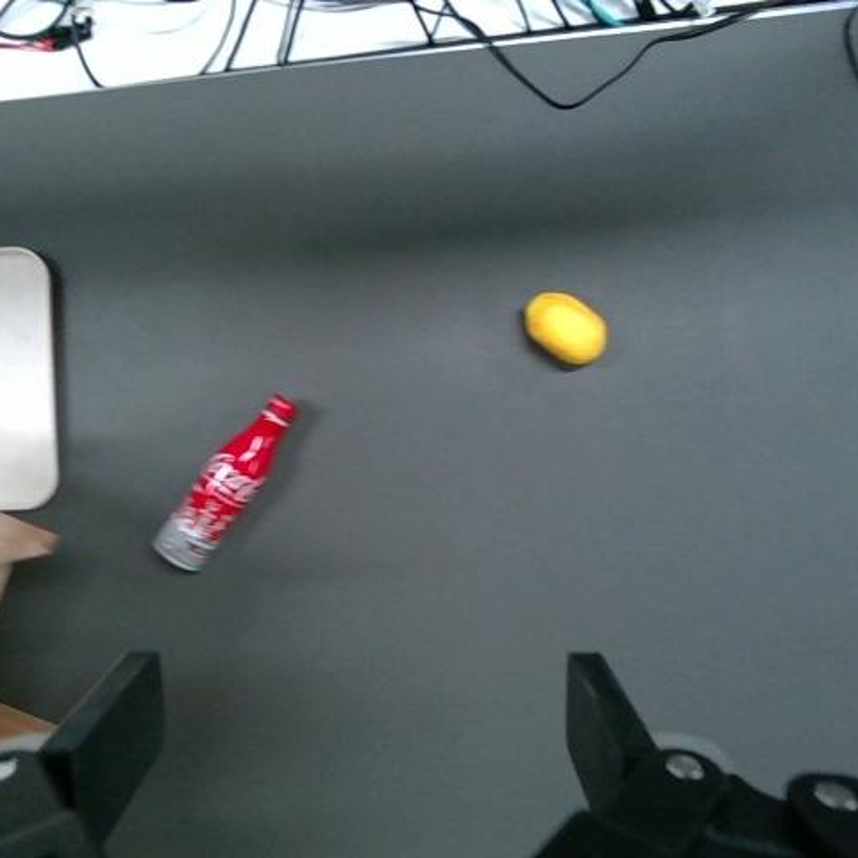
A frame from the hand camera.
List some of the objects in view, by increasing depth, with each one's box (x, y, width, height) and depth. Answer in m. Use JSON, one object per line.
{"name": "yellow lemon", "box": [524, 293, 84, 73], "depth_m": 0.648}
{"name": "red coca-cola bottle", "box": [154, 395, 145, 177], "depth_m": 0.651}

